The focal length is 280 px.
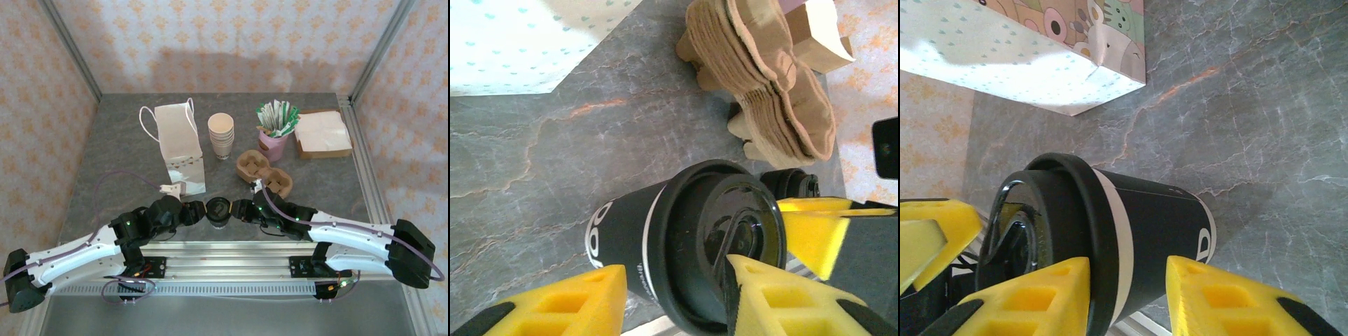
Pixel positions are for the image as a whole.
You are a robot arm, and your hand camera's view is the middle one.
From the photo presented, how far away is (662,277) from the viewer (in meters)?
0.111

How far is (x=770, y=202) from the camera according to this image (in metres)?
0.149

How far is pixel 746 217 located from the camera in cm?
14.1

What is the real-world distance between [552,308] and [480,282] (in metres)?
0.128

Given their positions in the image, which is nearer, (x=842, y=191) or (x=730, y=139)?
(x=730, y=139)

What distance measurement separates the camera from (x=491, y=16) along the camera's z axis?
0.100 m

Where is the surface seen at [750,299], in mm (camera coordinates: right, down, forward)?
(19, 31, 64)

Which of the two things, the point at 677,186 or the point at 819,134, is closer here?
the point at 677,186

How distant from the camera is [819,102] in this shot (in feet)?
1.078

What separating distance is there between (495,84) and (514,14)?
0.237 feet

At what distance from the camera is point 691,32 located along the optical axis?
0.837 feet

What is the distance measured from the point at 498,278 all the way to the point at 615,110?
0.491 ft

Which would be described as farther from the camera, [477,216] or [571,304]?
[477,216]

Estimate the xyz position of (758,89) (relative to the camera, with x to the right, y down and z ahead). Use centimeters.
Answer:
(8.9, -8.0, 27.7)

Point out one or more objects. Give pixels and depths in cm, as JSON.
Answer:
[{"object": "cup", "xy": [681, 252], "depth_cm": 11.5}]

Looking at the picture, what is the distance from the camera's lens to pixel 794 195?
1.081 feet

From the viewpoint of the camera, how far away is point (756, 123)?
290 mm

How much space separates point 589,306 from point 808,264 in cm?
12.6
